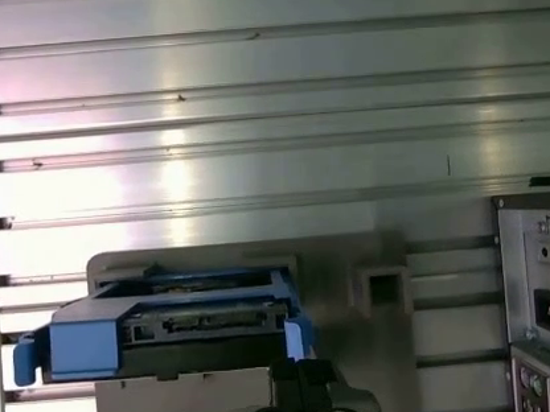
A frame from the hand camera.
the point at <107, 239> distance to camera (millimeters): 365
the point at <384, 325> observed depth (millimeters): 365
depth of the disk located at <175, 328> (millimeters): 212
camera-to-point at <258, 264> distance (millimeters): 355
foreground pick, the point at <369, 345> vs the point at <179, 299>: point at <179, 299>
